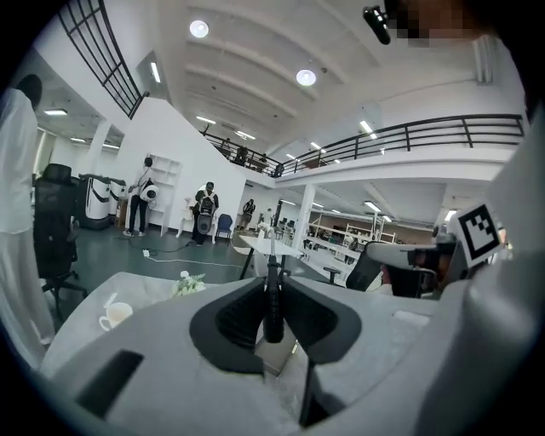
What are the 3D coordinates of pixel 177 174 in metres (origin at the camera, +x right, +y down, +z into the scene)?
(-2.533, -1.065, 2.863)

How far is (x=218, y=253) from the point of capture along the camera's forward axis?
8.979ft

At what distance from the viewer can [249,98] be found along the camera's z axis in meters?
4.753

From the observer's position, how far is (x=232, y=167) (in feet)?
11.961

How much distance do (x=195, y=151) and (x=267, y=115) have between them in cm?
486.0

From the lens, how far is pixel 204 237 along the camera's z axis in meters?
2.897

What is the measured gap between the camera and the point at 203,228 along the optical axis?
8.802ft

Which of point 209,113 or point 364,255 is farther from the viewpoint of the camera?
point 209,113

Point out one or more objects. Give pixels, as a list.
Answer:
- handle (273,301)

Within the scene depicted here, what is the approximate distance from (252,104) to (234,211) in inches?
217.51

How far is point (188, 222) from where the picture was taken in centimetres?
321.2

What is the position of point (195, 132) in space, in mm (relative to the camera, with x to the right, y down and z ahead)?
(-2189, -2334, 2922)

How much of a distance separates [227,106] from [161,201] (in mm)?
5877

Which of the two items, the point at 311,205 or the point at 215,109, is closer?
the point at 311,205

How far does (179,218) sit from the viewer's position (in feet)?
10.080

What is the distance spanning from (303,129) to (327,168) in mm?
3332

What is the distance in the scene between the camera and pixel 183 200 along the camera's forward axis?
3070mm

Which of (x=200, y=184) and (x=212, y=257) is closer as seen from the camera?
(x=212, y=257)
